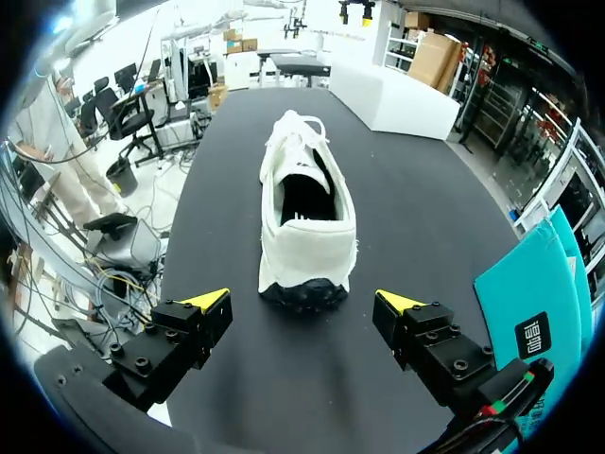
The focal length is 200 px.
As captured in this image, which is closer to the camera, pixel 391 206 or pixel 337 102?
pixel 391 206

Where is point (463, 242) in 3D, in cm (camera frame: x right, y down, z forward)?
(26.5, 3.2, 25.4)

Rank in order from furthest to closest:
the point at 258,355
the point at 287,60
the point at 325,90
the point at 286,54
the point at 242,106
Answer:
1. the point at 286,54
2. the point at 287,60
3. the point at 325,90
4. the point at 242,106
5. the point at 258,355

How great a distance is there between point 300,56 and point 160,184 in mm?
1876

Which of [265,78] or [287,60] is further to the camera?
[265,78]

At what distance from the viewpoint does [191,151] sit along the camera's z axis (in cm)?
160.8

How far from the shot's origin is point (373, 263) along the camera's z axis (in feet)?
0.74

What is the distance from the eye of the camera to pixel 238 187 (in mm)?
287

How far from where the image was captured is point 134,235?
0.68m

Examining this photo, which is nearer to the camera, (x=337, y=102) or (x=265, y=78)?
(x=337, y=102)

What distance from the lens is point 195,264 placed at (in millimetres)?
208

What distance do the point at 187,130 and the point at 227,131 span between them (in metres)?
1.52

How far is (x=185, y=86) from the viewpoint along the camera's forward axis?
1415 mm

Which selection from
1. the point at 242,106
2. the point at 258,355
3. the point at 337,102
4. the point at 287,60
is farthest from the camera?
the point at 287,60

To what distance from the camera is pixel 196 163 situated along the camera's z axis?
32.4cm

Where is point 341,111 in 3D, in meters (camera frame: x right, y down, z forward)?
(0.109, -0.326, 0.512)

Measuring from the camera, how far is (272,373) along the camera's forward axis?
14.6cm

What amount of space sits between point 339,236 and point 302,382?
0.14 meters

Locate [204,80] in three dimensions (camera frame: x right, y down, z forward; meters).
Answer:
(-1.907, -2.722, 2.756)

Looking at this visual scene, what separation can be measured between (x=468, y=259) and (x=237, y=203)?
0.36m

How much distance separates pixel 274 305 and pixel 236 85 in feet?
12.71

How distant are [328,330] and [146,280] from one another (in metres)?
1.00

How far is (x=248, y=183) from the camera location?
0.29 metres
